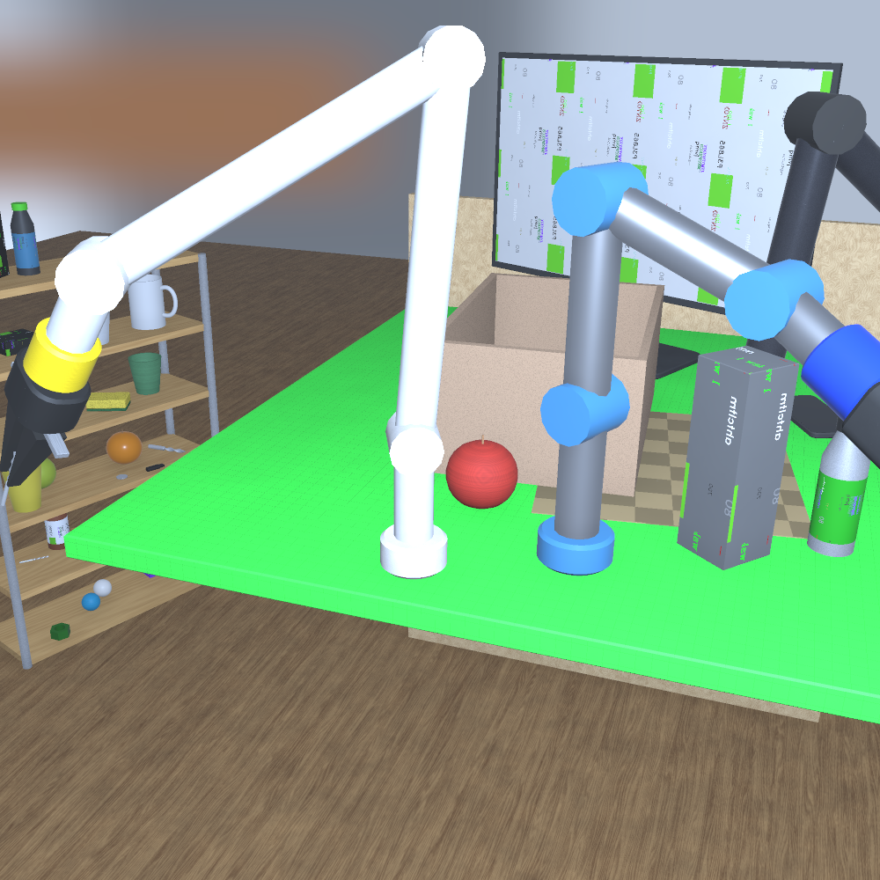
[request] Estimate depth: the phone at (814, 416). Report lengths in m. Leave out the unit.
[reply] 1.4
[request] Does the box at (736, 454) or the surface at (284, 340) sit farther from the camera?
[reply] surface at (284, 340)
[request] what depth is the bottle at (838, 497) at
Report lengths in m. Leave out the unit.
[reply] 1.0
